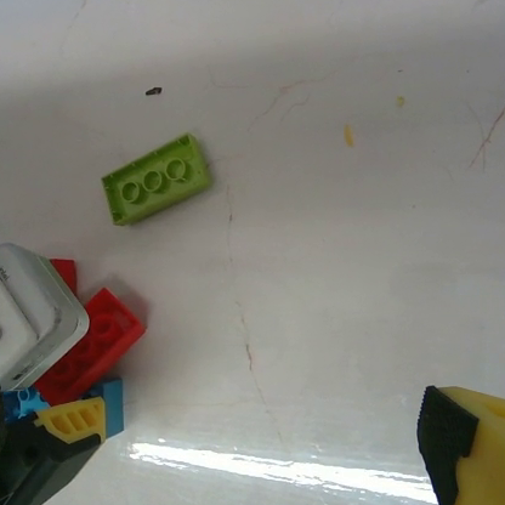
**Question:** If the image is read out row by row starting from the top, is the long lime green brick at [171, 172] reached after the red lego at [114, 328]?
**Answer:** no

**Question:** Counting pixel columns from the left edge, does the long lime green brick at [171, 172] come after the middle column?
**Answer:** no

